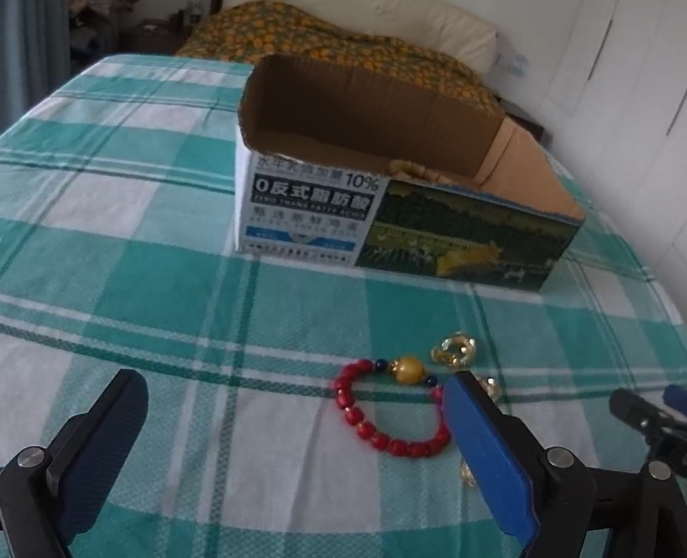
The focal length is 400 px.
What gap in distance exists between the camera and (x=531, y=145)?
375 mm

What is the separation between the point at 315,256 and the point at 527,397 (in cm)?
18.1

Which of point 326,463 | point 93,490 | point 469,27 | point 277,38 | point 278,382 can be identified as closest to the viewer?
point 93,490

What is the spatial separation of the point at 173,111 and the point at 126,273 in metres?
0.261

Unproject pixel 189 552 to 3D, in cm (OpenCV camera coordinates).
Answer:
(-6.1, 11.8, 13.0)

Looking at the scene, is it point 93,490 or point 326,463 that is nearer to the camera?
point 93,490

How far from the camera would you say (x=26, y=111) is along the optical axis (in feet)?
3.703

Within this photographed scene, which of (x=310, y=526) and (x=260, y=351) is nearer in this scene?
(x=310, y=526)

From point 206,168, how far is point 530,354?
0.313 meters

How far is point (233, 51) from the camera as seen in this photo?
153.9cm

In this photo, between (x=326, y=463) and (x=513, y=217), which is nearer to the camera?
(x=326, y=463)

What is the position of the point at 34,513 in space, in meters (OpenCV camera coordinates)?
(-0.053, 0.043, 0.045)

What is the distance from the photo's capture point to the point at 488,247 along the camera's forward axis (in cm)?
28.7

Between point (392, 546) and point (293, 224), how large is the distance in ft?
0.654

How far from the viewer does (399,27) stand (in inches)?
75.68

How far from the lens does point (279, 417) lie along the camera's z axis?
0.192 m

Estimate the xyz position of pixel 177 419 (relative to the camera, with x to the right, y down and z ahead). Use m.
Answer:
(-0.079, 0.070, 0.173)

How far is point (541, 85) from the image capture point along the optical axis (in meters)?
2.407

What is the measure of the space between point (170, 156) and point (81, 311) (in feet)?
0.624

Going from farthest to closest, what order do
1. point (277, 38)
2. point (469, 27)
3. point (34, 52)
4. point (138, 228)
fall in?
point (469, 27) > point (277, 38) > point (34, 52) > point (138, 228)

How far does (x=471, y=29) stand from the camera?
6.476 feet

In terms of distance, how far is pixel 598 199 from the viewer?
202.3 centimetres

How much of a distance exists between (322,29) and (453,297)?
1972mm
